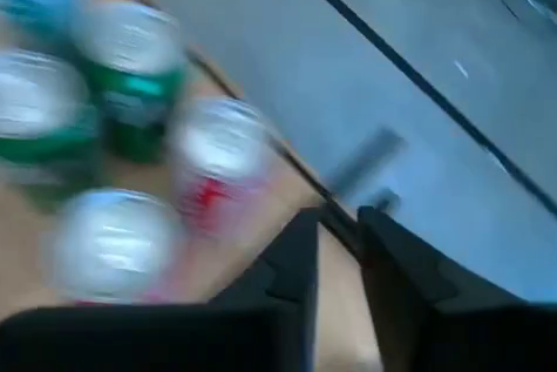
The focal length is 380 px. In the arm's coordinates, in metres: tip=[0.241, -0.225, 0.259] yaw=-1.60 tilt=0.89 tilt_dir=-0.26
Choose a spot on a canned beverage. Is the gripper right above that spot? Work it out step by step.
Canned beverage: at (25, 119)
Where the gripper would land: (265, 287)
Error right in the image ≈ -0.132 m
Error up in the image ≈ 0.075 m
Image right, in the arm's axes = (cos(yaw), sin(yaw)) = (cos(-1.60), sin(-1.60)) = (-0.029, -1.000)
Image up, in the arm's axes = (-sin(yaw), cos(yaw)) = (1.000, -0.029)
Move = error right × image right + error up × image up = -0.132 × (-0.029, -1.000) + 0.075 × (1.000, -0.029) = (0.079, 0.130) m
New position = tip + move = (0.241, -0.225) + (0.079, 0.130) = (0.320, -0.095) m
Length of the move = √(0.079² + 0.130²) = 0.152 m
Lined up (within 0.02 m)? 0.152 ≥ 0.02, so no
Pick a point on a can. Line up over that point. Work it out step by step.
Can: at (129, 41)
Where the gripper would land: (265, 287)
Error right in the image ≈ -0.094 m
Error up in the image ≈ 0.138 m
Image right, in the arm's axes = (cos(yaw), sin(yaw)) = (cos(-1.60), sin(-1.60)) = (-0.029, -1.000)
Image up, in the arm's axes = (-sin(yaw), cos(yaw)) = (1.000, -0.029)
Move = error right × image right + error up × image up = -0.094 × (-0.029, -1.000) + 0.138 × (1.000, -0.029) = (0.141, 0.090) m
New position = tip + move = (0.241, -0.225) + (0.141, 0.090) = (0.382, -0.135) m
Length of the move = √(0.141² + 0.090²) = 0.167 m
Already lined up (within 0.02 m)? 0.167 ≥ 0.02, so no
